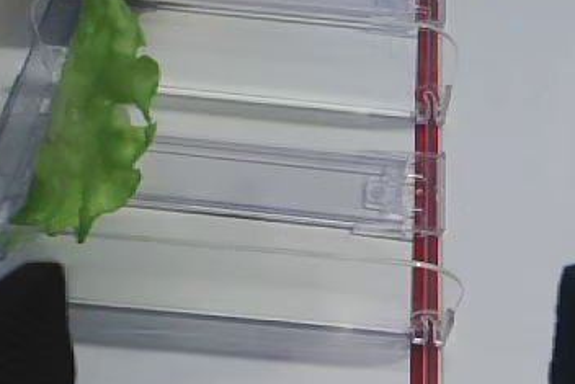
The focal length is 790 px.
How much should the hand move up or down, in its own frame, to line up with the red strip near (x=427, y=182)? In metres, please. down 0.07 metres
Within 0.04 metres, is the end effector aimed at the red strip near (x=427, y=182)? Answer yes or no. no
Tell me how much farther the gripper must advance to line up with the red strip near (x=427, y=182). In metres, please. 0.20 metres
